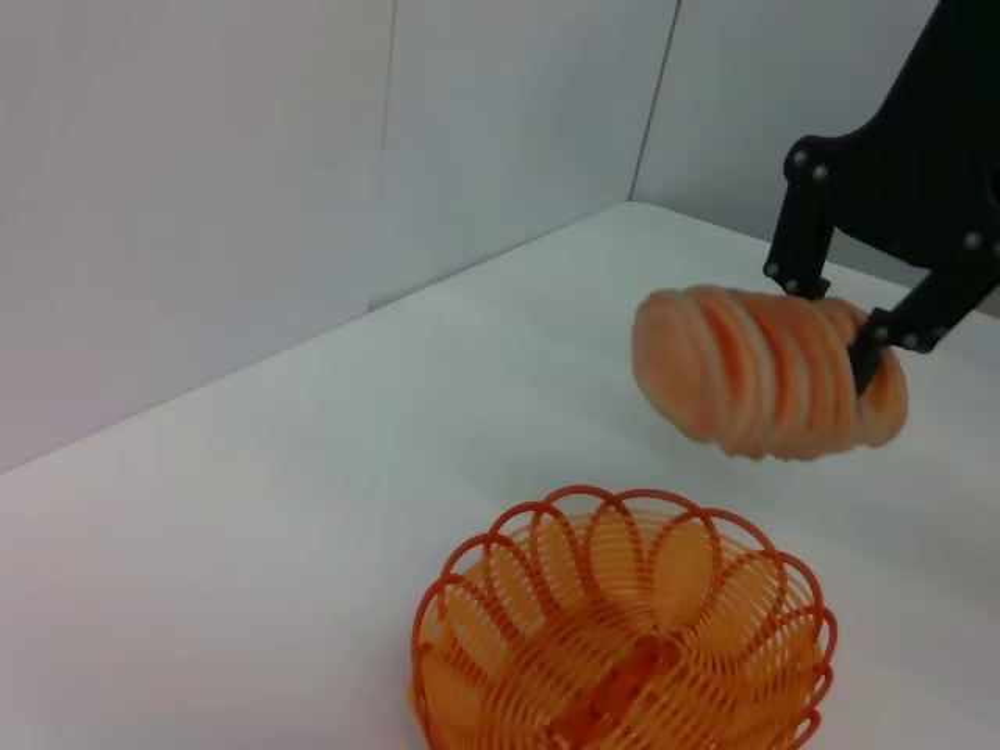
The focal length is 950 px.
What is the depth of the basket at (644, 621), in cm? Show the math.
Physical size ≈ 15.3 cm
Edge pixels: (416, 617), (833, 617)
Apparent size = 833 − 416 = 417 px
Distance = focal length × physical size / apparent size = 950 × 15.3 / 417 = 34.9 cm
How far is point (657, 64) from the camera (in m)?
0.820
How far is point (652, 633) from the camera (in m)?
0.373
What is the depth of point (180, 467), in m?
0.446
